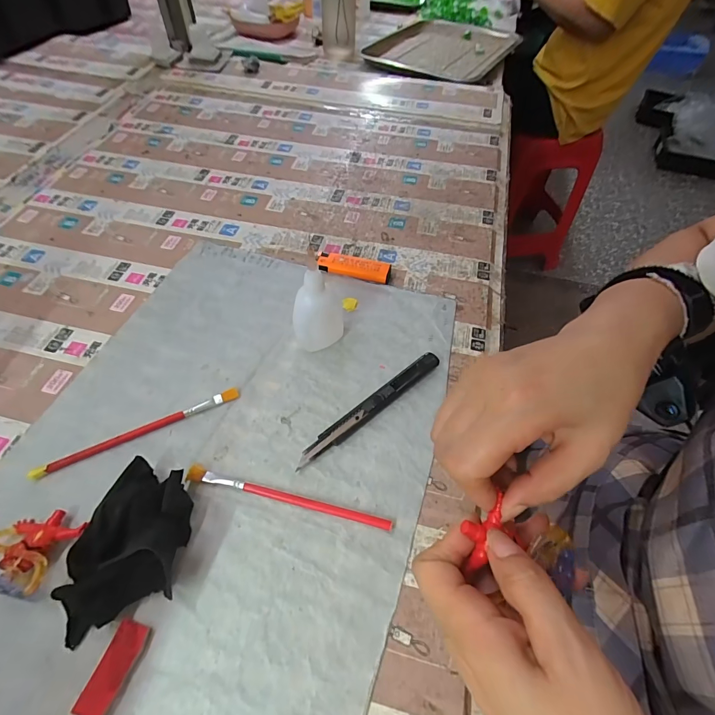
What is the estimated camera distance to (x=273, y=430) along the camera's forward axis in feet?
0.981

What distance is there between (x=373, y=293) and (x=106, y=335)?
0.853ft

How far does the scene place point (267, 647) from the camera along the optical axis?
8.64 inches

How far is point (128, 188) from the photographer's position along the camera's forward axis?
19.13 inches

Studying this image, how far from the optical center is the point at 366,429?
299 millimetres

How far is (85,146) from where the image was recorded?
0.535 m

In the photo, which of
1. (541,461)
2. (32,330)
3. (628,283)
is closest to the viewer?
(541,461)

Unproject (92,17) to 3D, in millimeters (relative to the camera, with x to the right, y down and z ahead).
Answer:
(-605, -778, 856)

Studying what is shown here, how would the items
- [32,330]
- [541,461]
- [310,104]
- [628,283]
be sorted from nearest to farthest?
[541,461] → [628,283] → [32,330] → [310,104]

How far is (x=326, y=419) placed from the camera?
0.998 ft

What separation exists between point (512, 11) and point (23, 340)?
128.4 centimetres

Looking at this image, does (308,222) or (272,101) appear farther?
(272,101)

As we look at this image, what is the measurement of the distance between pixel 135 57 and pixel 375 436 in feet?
2.721

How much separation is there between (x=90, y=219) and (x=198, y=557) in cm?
42.0

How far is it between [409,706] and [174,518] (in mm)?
173

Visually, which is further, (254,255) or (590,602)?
(254,255)

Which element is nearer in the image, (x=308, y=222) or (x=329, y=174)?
(x=308, y=222)

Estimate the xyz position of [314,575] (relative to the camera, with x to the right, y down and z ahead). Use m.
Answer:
(-0.028, 0.141, 0.241)

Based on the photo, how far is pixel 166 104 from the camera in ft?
2.009

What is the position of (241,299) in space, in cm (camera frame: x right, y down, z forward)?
(-11.9, -5.9, 38.1)

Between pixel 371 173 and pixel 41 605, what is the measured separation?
0.534 metres

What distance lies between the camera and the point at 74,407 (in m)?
0.309

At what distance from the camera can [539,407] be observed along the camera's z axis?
0.163 m
